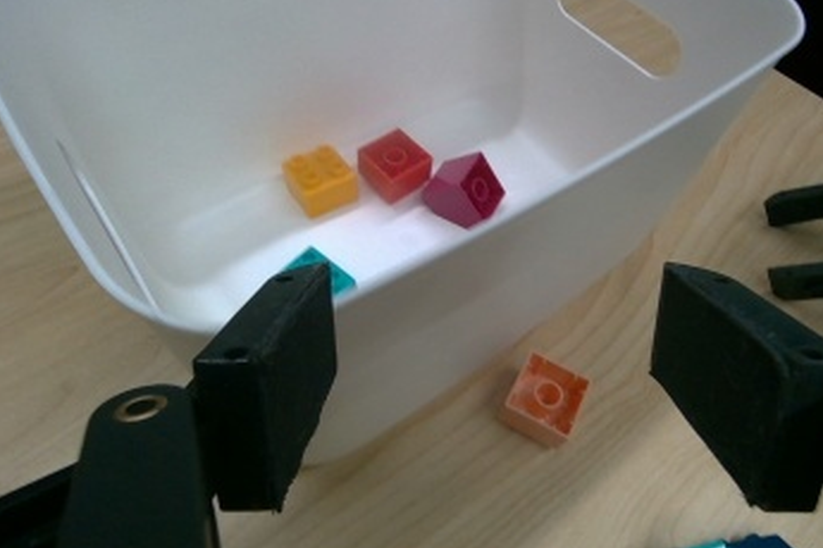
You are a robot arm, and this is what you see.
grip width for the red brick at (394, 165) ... 3.8 cm
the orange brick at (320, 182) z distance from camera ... 28.3 cm
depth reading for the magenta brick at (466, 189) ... 28.5 cm
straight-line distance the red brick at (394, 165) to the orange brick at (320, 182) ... 4.2 cm
